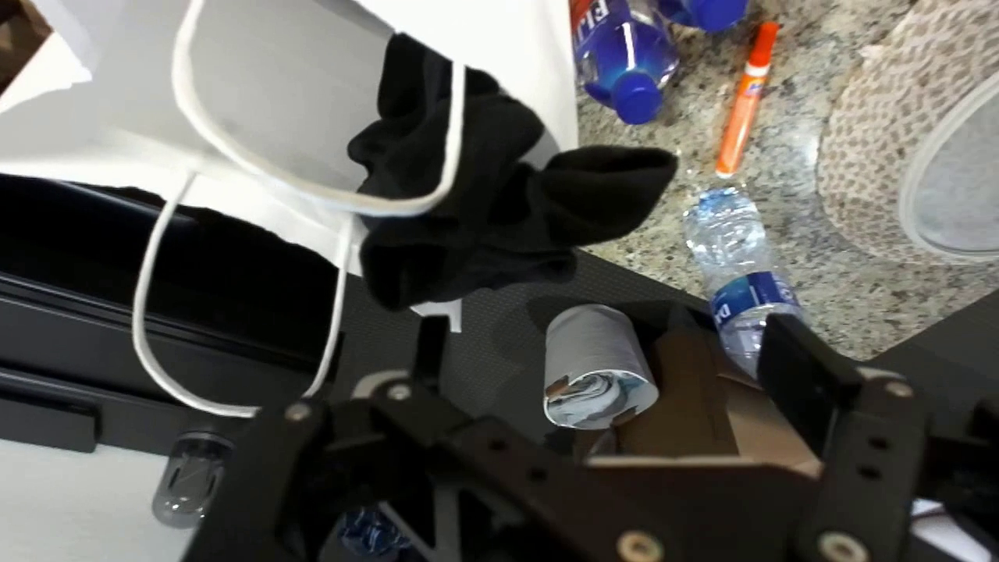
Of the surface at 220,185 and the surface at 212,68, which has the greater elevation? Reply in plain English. It's the surface at 220,185.
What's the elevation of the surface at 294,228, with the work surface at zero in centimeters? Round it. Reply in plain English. Its height is 21 cm.
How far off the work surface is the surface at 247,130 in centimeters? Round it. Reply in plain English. Its height is 15 cm.
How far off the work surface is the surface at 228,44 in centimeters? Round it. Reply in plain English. It's 8 cm up.
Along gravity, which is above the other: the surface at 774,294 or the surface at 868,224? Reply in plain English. It's the surface at 774,294.
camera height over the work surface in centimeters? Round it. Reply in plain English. It's 40 cm up.
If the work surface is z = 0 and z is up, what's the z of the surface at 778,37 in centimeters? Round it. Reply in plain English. Its height is 0 cm.
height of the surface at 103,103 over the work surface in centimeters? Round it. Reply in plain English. It's 18 cm up.
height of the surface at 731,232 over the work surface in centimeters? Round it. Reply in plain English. Its height is 5 cm.
